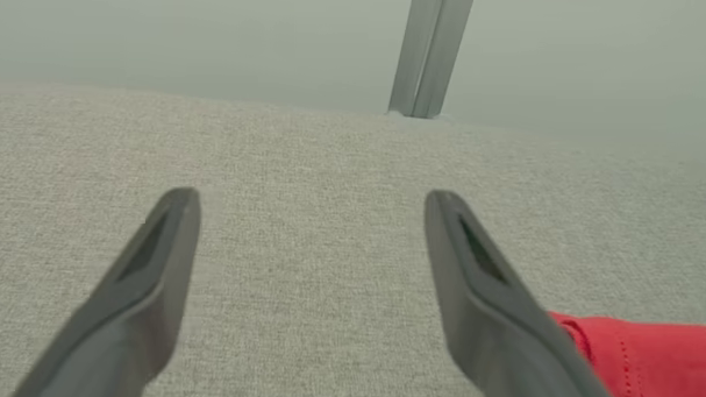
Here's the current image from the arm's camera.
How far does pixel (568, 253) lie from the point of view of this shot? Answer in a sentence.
From the viewpoint of this photo, pixel (568, 253) is 0.333m away.
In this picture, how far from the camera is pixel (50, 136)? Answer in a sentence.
Seen from the camera, pixel (50, 136) lies at a depth of 0.351m.
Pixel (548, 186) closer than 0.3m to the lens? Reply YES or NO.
NO.
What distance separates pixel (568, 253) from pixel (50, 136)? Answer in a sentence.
The segment joining pixel (568, 253) and pixel (50, 136) has a length of 0.327m.
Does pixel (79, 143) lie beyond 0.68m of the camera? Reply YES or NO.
NO.
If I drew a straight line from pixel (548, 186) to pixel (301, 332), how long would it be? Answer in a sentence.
In the real scene, pixel (548, 186) and pixel (301, 332) are separated by 0.225m, point to point.
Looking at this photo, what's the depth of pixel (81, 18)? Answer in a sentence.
Pixel (81, 18) lies at roughly 0.682m from the camera.
